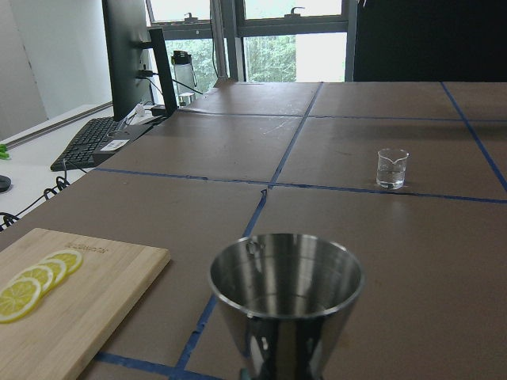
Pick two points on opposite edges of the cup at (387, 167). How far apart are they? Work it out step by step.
Actual span: about 4.5 cm
Endpoints: (377, 167), (404, 169)
Span in the image = sqrt((404 - 377)^2 + (169 - 167)^2) = 27 px
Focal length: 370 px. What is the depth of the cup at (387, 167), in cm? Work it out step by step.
Depth = focal length * actual span / span in the image = 370 * 4.5 / 27 = 61.7 cm
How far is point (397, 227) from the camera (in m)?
0.544
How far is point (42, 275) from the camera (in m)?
0.456
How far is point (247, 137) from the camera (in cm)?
91.1
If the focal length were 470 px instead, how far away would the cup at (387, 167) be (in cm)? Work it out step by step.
Depth = focal length * actual span / span in the image = 470 * 4.5 / 27 = 78.3 cm
